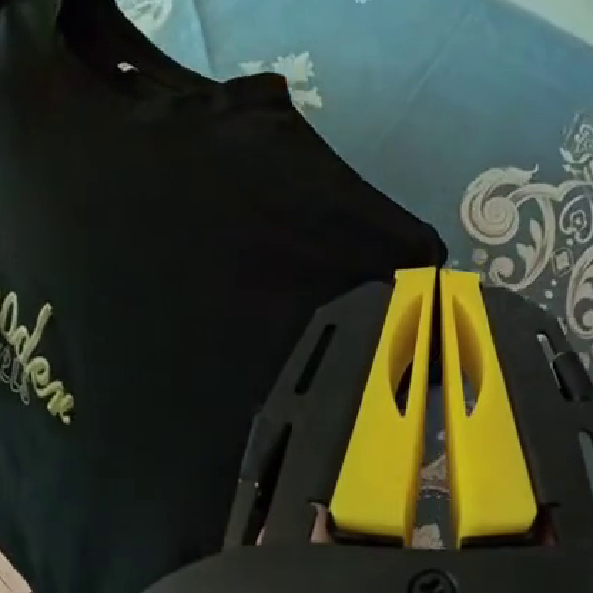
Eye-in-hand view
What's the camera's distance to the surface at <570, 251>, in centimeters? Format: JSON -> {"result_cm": 32}
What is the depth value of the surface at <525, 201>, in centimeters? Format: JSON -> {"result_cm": 34}
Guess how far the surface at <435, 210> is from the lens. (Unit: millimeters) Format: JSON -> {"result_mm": 353}
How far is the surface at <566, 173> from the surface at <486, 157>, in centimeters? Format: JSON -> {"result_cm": 9}
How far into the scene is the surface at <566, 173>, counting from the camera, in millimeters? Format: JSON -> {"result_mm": 336}
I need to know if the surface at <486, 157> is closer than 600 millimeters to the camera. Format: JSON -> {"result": true}
